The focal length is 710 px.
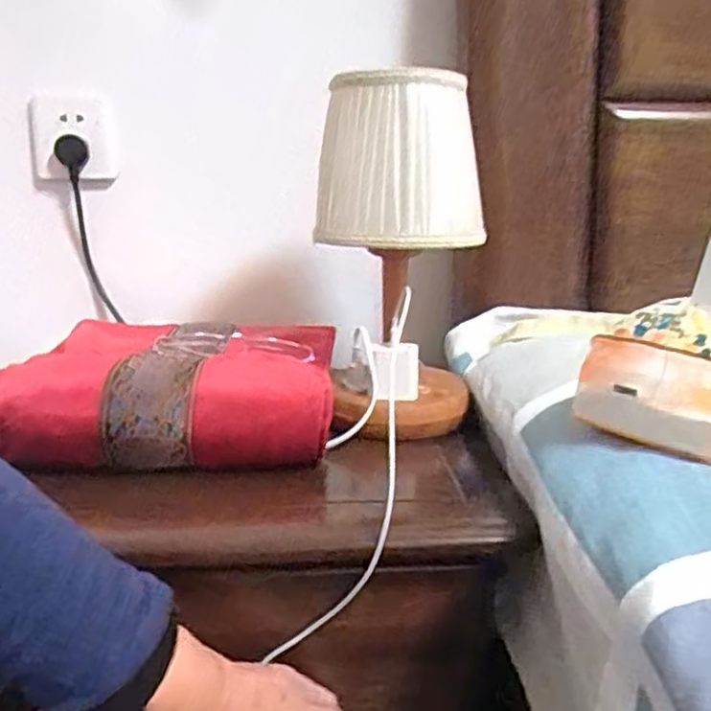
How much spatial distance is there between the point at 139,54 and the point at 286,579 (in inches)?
19.67

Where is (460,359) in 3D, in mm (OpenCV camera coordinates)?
(103, 4, 695)

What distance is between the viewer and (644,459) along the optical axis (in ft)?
1.328

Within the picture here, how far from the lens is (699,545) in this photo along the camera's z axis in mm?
327

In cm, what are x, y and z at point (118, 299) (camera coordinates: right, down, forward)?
(-27.4, -6.5, 82.0)

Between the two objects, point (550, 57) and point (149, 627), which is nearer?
point (149, 627)

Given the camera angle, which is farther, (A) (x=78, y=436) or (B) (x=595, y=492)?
(A) (x=78, y=436)

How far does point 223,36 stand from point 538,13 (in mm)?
264

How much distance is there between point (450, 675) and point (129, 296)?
543mm

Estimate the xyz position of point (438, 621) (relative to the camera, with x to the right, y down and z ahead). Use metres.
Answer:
(0.058, 0.186, 0.497)

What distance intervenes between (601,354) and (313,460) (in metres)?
0.226

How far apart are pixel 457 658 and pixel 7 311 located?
62.3 cm

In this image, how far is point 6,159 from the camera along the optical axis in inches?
29.52

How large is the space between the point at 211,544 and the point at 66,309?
451mm

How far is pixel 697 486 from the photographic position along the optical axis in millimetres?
370

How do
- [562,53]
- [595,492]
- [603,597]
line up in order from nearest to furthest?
1. [603,597]
2. [595,492]
3. [562,53]

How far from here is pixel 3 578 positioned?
322mm

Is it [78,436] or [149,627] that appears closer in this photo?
[149,627]

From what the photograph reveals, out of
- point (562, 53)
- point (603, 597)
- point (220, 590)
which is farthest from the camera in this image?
point (562, 53)

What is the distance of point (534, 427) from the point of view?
19.12 inches

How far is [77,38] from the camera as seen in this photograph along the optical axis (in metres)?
0.681

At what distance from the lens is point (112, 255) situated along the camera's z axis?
804mm

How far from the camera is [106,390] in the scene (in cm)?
50.1
